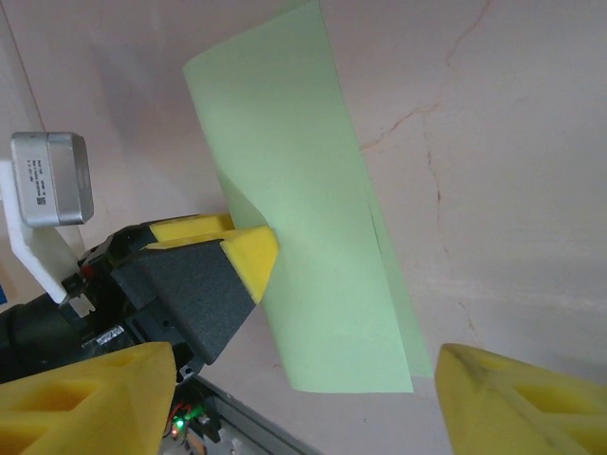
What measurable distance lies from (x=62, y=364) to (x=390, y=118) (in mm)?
188

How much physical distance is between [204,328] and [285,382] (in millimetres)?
140

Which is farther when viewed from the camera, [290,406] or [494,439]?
[290,406]

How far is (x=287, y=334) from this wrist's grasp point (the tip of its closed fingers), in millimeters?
173

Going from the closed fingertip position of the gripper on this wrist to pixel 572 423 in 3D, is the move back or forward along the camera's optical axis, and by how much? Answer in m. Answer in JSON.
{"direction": "back", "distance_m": 0.035}

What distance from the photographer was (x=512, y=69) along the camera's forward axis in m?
0.120

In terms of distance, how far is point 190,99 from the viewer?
10.35 inches

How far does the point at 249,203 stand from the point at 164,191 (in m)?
0.131

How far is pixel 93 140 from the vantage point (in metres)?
0.445

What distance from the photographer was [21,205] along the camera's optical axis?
0.165 metres

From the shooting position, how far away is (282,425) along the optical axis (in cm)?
31.0

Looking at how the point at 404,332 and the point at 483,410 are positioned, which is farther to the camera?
the point at 404,332

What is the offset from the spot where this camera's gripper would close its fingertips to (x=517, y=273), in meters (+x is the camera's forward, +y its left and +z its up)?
(0.044, -0.079, 0.017)

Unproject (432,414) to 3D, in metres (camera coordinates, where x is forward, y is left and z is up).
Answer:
(0.187, -0.066, -0.095)

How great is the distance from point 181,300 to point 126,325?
0.026m

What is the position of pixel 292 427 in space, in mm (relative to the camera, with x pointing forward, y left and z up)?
(299, 7, -161)

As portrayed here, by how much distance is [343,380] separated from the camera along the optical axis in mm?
232

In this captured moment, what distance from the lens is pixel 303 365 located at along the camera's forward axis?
25.9 centimetres

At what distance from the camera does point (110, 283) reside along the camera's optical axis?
0.187m

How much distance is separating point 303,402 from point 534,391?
0.230 meters

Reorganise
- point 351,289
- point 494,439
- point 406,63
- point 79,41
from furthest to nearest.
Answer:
point 79,41
point 351,289
point 406,63
point 494,439

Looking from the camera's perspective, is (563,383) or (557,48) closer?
(563,383)

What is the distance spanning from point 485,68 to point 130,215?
15.83 inches

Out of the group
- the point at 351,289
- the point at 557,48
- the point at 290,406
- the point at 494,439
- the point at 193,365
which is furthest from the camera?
the point at 290,406

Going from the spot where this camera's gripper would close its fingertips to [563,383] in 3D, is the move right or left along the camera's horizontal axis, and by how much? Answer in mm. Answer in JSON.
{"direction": "right", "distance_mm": 49}

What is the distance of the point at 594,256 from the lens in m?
0.119

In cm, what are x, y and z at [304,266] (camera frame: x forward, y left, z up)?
(22.5, -0.2, -2.4)
